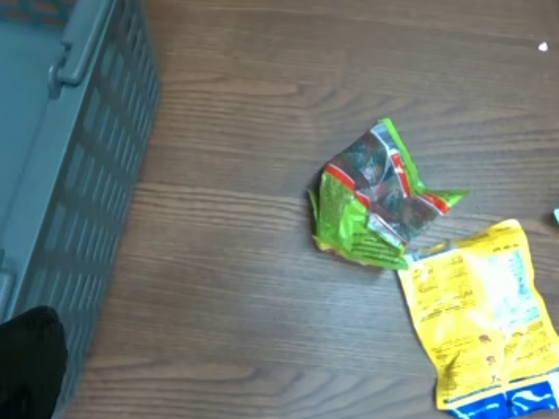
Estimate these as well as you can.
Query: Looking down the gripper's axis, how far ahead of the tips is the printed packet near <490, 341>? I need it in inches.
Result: 11.1 inches
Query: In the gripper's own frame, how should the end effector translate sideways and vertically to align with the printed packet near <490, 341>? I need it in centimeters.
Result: right 15.3 centimeters / down 29.4 centimeters
